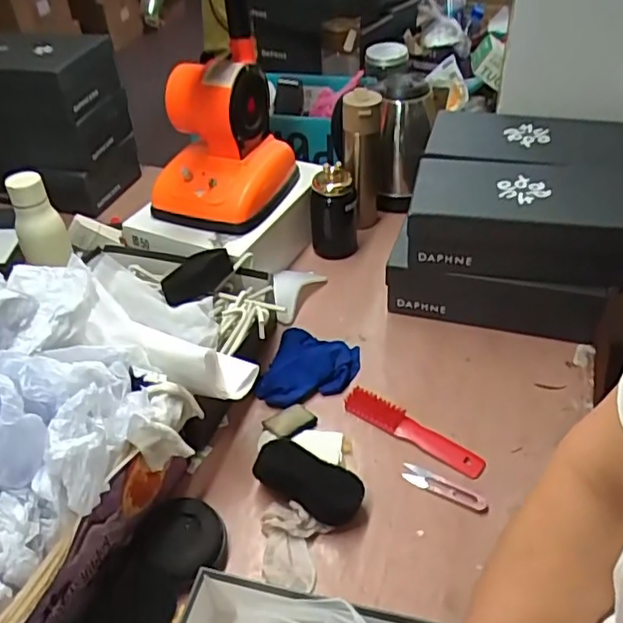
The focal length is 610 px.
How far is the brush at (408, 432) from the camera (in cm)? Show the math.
Opposite edges: (346, 396), (484, 471)
True size parallel to the image plane ≈ 19.7 cm
Size in the image = √((484 - 346)² + (471 - 396)²) = 157 px
Depth = focal length × true size / size in the image = 610 × 19.7 / 157 = 76.5 cm
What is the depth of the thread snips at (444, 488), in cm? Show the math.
Opposite edges: (403, 471), (488, 507)
True size parallel to the image plane ≈ 10.7 cm
Size in the image = √((488 - 403)² + (507 - 471)²) = 92 px
Depth = focal length × true size / size in the image = 610 × 10.7 / 92 = 70.9 cm
